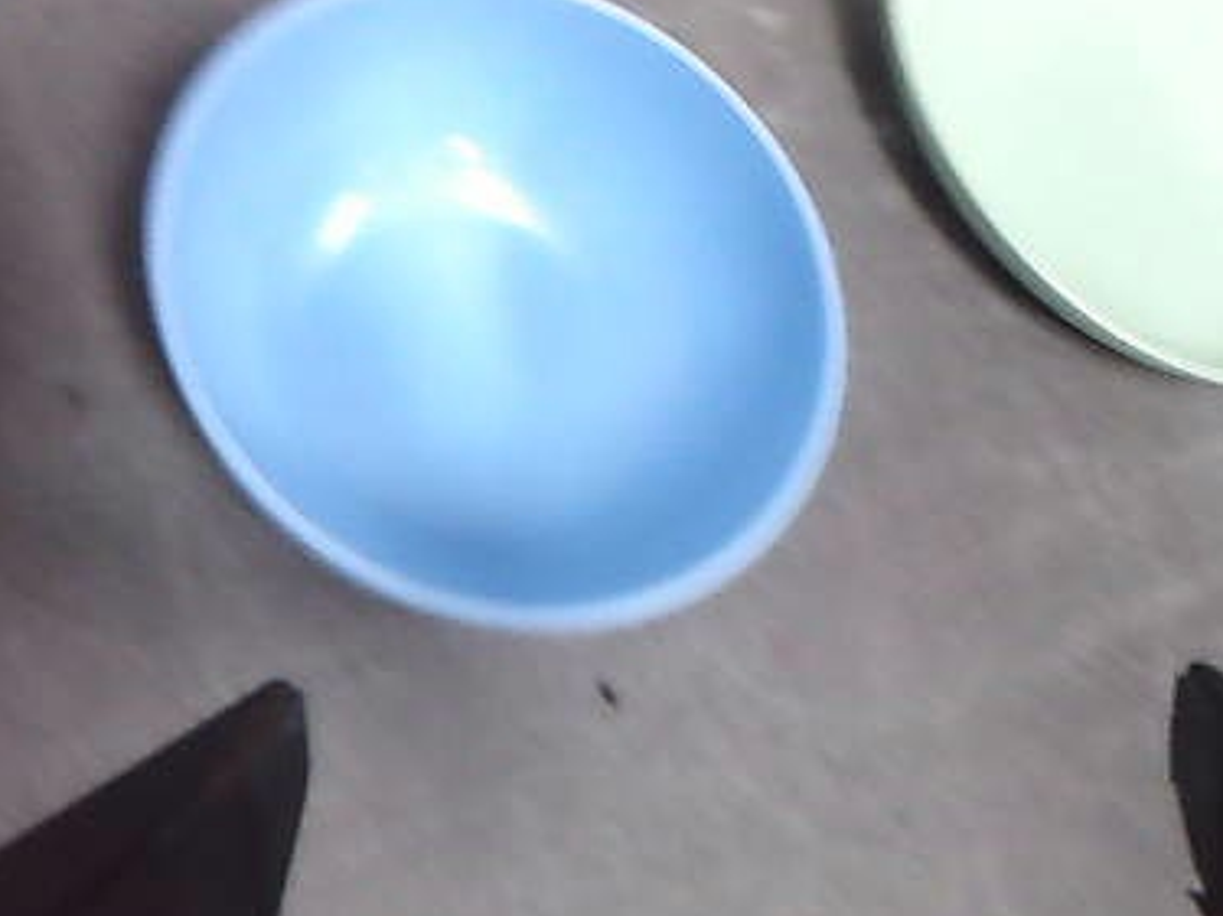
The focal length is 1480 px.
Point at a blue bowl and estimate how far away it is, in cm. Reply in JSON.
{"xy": [494, 275], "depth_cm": 33.8}
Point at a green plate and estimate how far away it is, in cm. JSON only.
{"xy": [1165, 83], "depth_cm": 46.4}
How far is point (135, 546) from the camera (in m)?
0.296
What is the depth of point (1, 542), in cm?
28.5
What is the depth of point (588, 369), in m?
0.338
